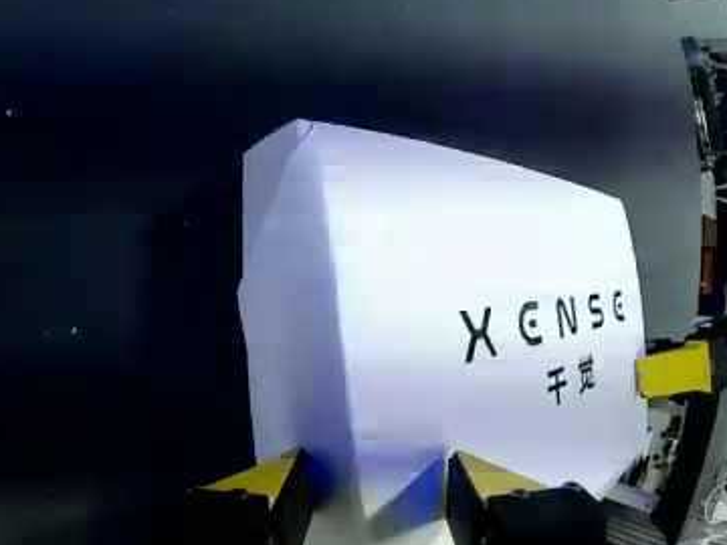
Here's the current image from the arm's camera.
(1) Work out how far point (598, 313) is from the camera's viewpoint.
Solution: 0.17 m
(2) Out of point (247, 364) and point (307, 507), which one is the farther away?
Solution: Point (247, 364)
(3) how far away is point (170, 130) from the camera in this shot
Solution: 0.12 m
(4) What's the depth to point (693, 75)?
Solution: 1.08 m
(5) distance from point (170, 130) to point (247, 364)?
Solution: 0.08 m
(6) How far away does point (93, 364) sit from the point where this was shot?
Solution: 0.11 m
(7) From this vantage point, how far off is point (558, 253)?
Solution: 0.15 m
